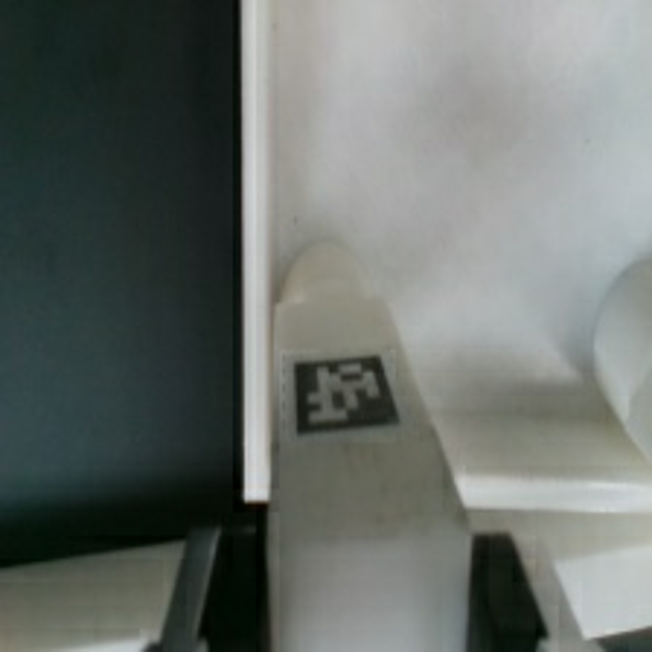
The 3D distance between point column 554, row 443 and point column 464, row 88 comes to 0.076 metres.
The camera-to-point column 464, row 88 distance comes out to 0.149 metres.
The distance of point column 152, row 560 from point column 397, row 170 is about 0.119 metres.
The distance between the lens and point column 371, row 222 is 0.155 metres.
